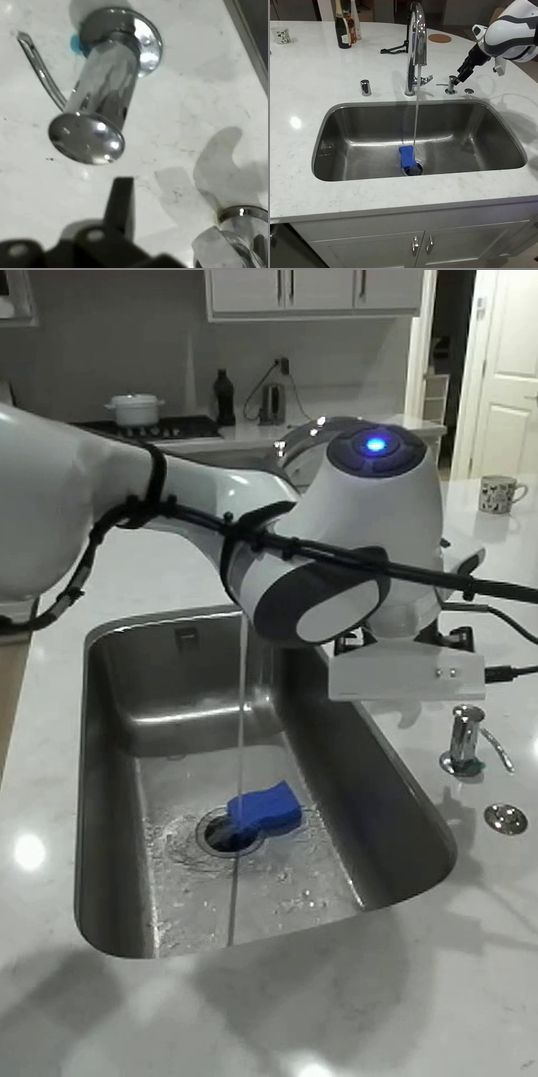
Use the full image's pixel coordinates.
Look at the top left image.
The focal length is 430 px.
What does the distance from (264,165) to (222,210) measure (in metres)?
0.071

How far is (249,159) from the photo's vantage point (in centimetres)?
31.9

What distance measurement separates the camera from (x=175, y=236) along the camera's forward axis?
1.375 ft

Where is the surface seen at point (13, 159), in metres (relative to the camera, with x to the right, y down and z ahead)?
(-0.101, 0.022, 0.376)

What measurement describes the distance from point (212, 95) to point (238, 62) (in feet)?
0.101

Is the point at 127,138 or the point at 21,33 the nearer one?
the point at 21,33

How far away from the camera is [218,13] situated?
23.9 cm

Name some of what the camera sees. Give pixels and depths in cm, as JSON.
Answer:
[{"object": "chrome soap dispenser", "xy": [97, 103], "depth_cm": 20.9}]

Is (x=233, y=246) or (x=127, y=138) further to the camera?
(x=127, y=138)

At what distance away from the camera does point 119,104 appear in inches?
8.61

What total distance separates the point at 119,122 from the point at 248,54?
0.316ft

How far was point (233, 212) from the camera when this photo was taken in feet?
1.199

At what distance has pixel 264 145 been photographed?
30.6 centimetres

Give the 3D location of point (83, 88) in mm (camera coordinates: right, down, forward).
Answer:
(-25, -23, 220)

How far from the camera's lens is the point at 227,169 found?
1.089ft

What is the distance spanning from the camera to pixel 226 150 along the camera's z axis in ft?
1.042

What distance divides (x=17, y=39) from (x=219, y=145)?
155mm

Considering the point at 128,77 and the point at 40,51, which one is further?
the point at 40,51
